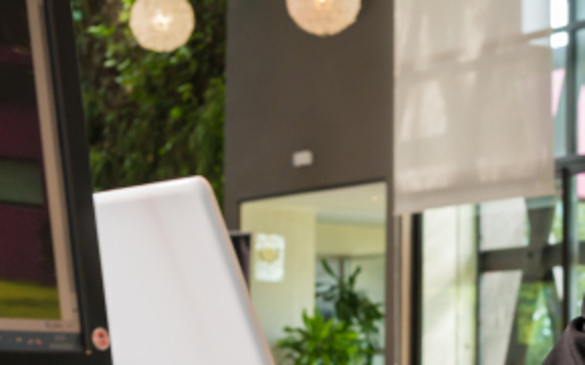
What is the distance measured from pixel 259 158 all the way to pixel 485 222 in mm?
2441

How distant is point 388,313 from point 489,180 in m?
1.48

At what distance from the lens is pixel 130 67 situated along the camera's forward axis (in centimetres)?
1213

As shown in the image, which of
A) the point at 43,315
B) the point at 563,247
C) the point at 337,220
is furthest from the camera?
the point at 337,220

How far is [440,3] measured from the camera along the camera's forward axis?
7.96 metres

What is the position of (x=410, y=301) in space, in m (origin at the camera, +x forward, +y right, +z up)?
(8.43, 0.82, -0.83)

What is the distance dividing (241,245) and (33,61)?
1246 millimetres

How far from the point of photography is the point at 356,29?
883 centimetres

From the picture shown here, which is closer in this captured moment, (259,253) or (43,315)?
(43,315)

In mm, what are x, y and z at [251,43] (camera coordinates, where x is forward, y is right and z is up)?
(9979, -330, 1132)

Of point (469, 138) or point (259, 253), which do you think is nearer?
point (469, 138)

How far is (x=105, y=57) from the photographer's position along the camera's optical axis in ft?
41.3

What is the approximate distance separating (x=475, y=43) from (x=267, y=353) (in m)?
6.91

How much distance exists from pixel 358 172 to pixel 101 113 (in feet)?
14.8

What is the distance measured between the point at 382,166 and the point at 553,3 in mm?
1727

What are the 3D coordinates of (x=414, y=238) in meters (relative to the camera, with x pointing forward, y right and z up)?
(8.41, 0.85, -0.39)

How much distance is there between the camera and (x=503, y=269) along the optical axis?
7.81 meters

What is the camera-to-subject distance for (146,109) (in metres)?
12.0

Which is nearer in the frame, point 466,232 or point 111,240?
point 111,240

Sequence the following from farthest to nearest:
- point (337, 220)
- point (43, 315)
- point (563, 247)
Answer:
1. point (337, 220)
2. point (563, 247)
3. point (43, 315)

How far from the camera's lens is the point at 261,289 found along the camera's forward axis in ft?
30.9

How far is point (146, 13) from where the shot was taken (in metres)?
8.44

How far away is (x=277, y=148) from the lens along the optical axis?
9592mm
